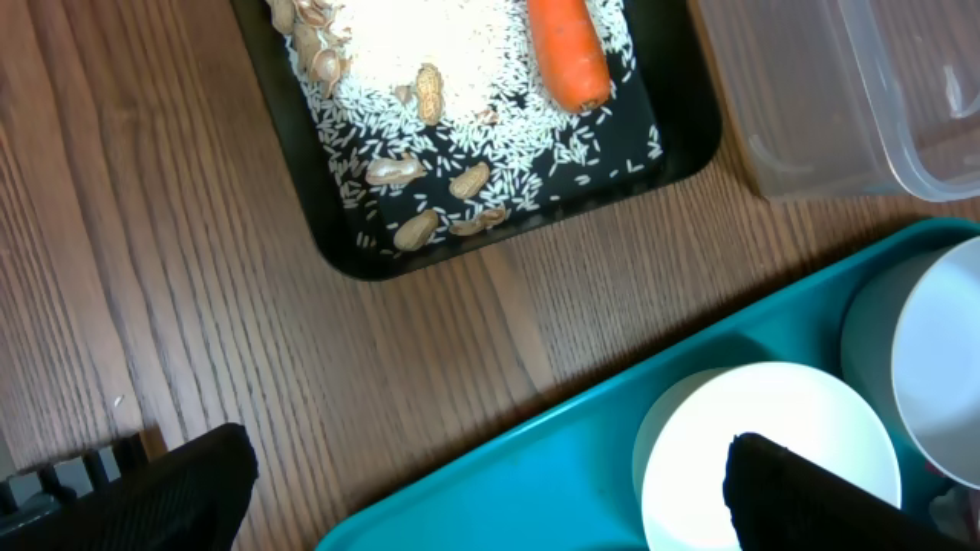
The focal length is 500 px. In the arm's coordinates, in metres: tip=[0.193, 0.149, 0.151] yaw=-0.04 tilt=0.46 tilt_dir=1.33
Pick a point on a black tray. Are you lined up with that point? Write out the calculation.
Black tray: pixel (339, 230)
Where the gripper would land: (457, 341)
Gap right in the picture ≈ -0.057 m
Gap up in the picture ≈ 0.055 m
Picture right, in the arm's axes = (cos(yaw), sin(yaw)) = (cos(-0.04), sin(-0.04)) = (0.999, -0.040)
Picture up, in the arm's axes = (-sin(yaw), cos(yaw)) = (0.040, 0.999)
Move = gap right × picture right + gap up × picture up = -0.057 × (0.999, -0.040) + 0.055 × (0.040, 0.999) = (-0.055, 0.057) m
New position = tip + move = (0.193, 0.149) + (-0.055, 0.057) = (0.138, 0.206) m
Distance to move = √((-0.055)² + 0.057²) = 0.079 m
Lined up (within 0.02 m)? 0.079 ≥ 0.02, so no
